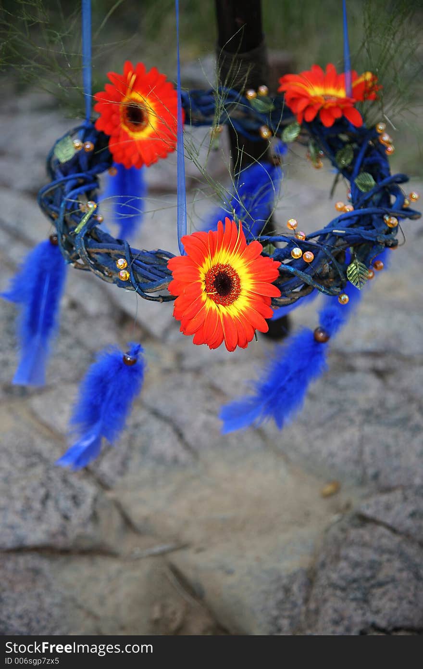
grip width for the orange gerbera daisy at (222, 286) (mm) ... 95
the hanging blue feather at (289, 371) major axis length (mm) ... 177
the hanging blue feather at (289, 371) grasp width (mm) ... 41
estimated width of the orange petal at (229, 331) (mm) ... 10
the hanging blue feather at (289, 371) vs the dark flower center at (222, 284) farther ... hanging blue feather
